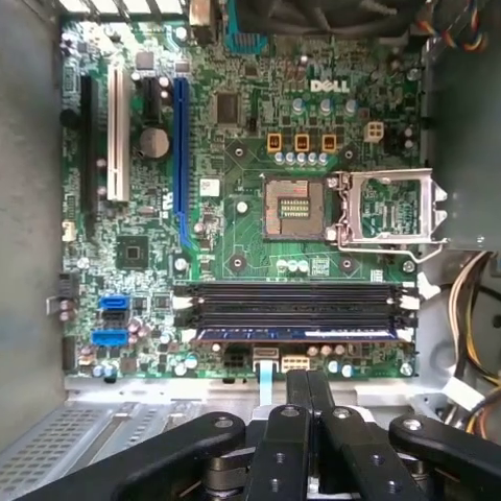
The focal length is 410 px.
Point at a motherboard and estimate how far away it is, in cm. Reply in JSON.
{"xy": [224, 151], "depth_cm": 28.2}
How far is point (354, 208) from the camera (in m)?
0.280
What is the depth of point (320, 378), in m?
0.153
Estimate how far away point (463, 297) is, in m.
0.289
